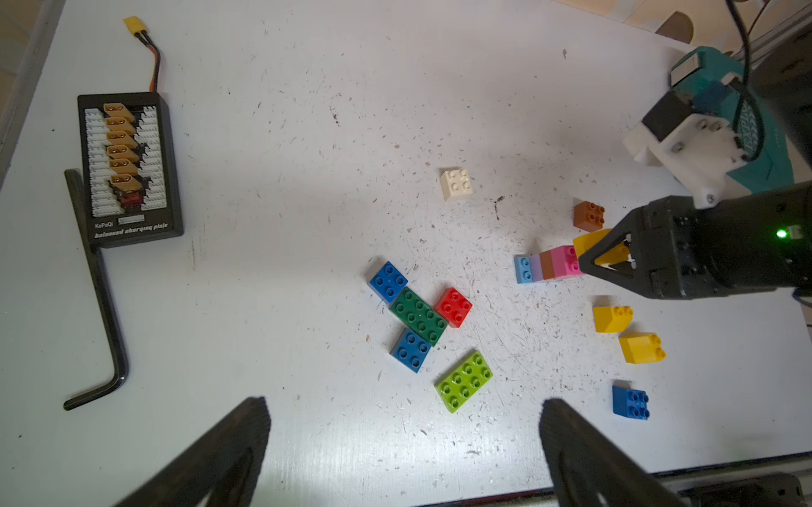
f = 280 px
1. Report the 3D vector pointing from the gripper's fingertips to the hex key. Axes: x right, y down, z forward. Units: millimeters.
(-261, 61, 147)
2. Estimate the position of the red square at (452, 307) with respect to the gripper's fingertips: three numbers x, y, z in millimeters, camera axes x right, y down, z forward.
(55, 7, 227)
